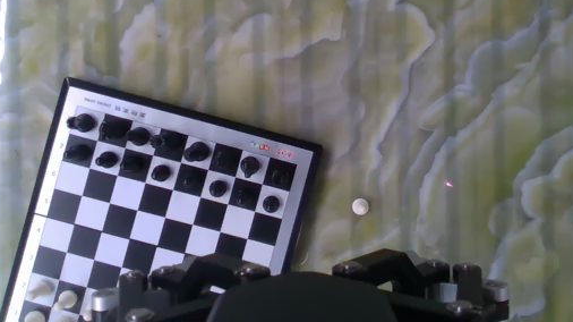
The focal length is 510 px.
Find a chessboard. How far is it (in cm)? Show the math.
Location: (170, 184)
Edge pixels: (32, 198), (288, 267)
Apparent size = √((288 − 32)² + (267 − 198)²) = 265 px
Real size ≈ 20.7 cm
Depth = focal length × real size / apparent size = 510 × 20.7 / 265 = 39.8 cm
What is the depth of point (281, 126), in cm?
42.1
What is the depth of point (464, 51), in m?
0.42
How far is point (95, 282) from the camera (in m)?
0.40
